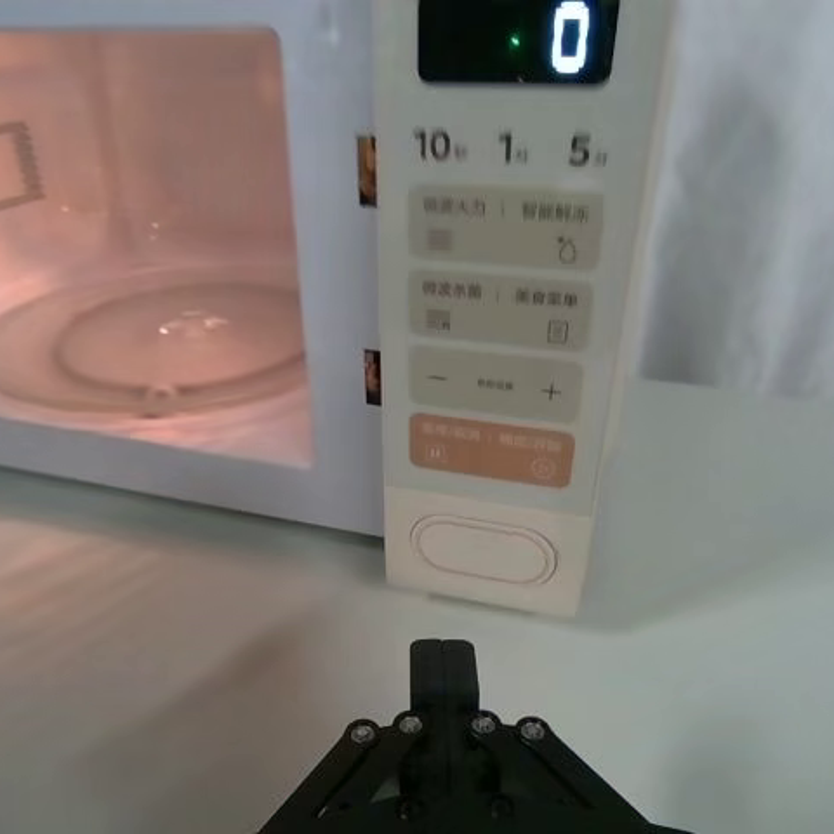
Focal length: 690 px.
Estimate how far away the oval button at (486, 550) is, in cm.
27.2
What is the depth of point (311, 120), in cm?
20.8
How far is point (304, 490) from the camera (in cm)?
31.2
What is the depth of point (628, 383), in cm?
48.3
